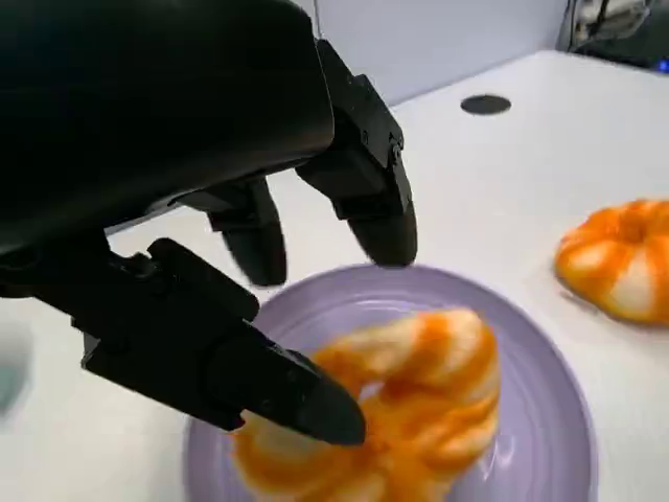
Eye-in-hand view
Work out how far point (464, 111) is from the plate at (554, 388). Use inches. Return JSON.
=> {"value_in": 14.0}
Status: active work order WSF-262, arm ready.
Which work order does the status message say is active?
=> The active work order is WSF-262.
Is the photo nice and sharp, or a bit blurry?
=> It's a bit blurry, especially around the plate and what's on it.
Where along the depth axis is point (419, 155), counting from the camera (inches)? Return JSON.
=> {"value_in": 16.6}
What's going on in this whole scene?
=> A black mechanical hand hovers above a light purple plate on a white tabletop. An orange and cream ring-shaped item that looks like bread sits on the plate, and another similarly colored one rests on the table to the right. A dark round spot is visible on the table farther back.
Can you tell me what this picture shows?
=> A black robotic gripper reaches over a purple plate holding an orange and white item that looks like a twisted bread or pastry, with a similar item on the white table nearby.
